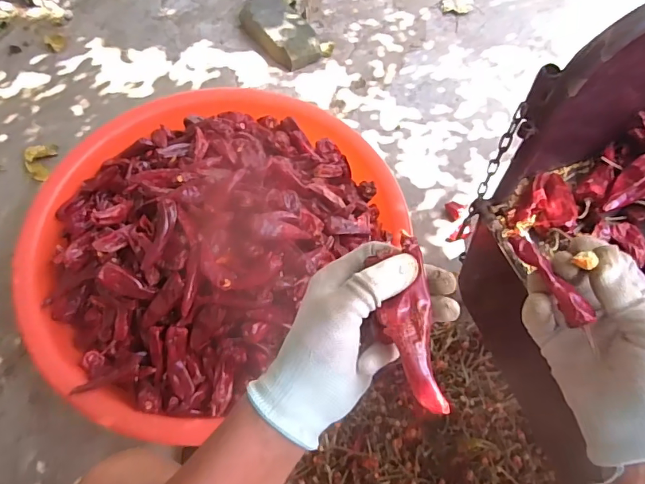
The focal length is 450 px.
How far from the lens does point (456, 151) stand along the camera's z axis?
105.6 cm

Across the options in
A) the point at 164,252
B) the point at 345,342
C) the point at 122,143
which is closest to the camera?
the point at 345,342

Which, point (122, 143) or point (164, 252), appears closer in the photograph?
point (164, 252)

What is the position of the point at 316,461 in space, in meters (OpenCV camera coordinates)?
(-0.009, 0.349, 0.723)

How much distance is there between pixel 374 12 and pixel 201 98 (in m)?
0.689

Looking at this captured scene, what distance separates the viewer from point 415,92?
112.5cm

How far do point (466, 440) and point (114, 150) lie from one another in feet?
2.415

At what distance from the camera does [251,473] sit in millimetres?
281

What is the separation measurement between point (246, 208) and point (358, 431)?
40.1 cm

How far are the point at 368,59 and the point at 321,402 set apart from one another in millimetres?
1067

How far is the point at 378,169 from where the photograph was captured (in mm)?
777

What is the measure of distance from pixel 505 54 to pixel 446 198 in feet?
1.739

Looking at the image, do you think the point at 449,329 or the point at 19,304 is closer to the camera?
the point at 19,304

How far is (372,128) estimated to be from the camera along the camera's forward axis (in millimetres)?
1087

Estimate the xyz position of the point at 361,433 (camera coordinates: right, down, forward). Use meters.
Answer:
(0.062, 0.305, 0.721)

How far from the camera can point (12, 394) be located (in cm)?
80.4

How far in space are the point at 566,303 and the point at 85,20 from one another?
134.5 centimetres

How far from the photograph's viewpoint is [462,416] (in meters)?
0.687

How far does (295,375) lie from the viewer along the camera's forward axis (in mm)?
280

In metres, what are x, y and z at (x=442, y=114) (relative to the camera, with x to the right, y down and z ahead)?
(0.292, -0.309, 1.099)

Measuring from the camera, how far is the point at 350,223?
659mm

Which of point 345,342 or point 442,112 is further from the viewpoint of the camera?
point 442,112

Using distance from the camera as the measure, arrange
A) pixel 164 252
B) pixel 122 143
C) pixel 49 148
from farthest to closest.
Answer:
pixel 49 148, pixel 122 143, pixel 164 252
